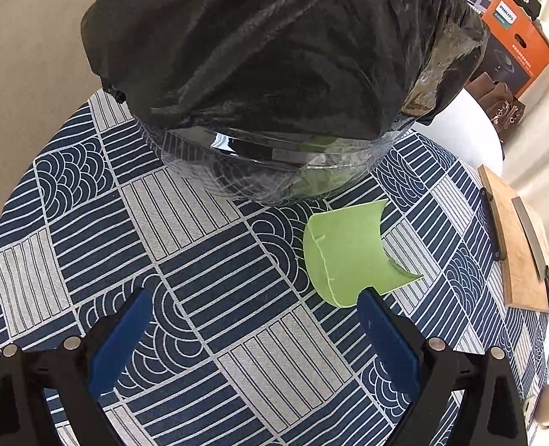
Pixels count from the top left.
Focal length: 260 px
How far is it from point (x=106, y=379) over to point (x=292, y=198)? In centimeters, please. 16.5
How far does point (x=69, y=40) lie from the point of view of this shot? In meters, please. 0.260
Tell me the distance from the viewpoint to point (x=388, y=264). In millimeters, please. 198
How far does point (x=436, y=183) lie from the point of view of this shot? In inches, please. 11.3
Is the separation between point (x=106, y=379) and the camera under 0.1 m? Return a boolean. True
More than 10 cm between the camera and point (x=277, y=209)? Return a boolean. True
